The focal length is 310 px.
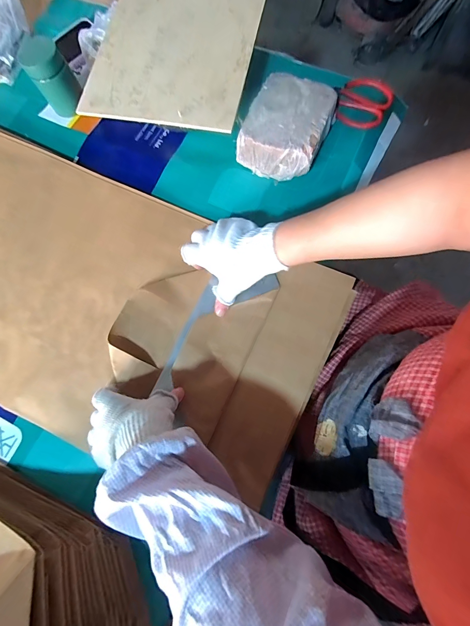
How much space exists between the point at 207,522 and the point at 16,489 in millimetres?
289

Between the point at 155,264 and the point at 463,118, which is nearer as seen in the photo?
the point at 155,264

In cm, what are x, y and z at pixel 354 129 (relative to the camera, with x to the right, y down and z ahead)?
(19.5, -29.9, 50.6)

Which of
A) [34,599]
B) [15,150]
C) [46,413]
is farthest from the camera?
[15,150]

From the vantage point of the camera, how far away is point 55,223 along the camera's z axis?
494mm

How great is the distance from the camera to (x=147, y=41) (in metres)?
0.485

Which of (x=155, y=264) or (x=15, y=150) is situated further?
(x=15, y=150)

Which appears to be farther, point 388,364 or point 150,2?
point 150,2

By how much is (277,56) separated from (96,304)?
546mm

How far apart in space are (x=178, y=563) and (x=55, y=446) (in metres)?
0.267

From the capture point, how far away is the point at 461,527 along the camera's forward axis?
0.540 feet

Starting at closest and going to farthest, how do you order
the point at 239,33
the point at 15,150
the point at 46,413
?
1. the point at 46,413
2. the point at 239,33
3. the point at 15,150

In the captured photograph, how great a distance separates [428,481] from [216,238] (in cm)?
32.6

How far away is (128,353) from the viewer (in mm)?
410

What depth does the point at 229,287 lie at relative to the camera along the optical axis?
42.2 centimetres

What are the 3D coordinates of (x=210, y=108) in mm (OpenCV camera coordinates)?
(-34, -292, 446)

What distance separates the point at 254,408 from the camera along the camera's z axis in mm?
411

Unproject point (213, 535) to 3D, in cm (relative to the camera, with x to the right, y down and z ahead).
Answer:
(-1.8, 17.8, 24.8)

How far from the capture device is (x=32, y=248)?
48.3cm

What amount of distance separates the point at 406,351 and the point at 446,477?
0.187 m

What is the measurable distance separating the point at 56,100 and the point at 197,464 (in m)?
0.626

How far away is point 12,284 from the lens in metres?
0.469

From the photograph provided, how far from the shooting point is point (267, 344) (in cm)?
43.4
